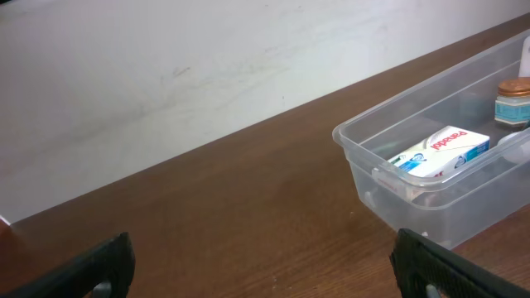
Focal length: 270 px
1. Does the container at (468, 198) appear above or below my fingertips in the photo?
Above
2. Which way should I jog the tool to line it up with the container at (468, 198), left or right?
Right
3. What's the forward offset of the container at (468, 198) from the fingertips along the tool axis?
4.2 in
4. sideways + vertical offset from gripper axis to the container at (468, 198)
Right: 6.5 in, down: 2.3 in
